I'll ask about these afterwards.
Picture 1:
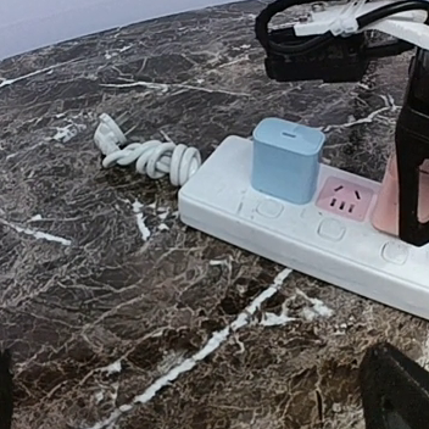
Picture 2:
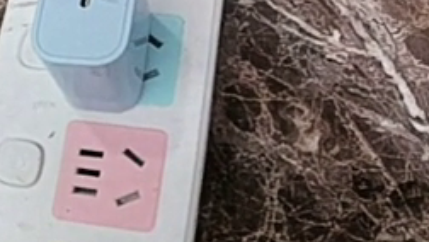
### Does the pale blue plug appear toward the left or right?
left

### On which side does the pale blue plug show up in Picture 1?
right

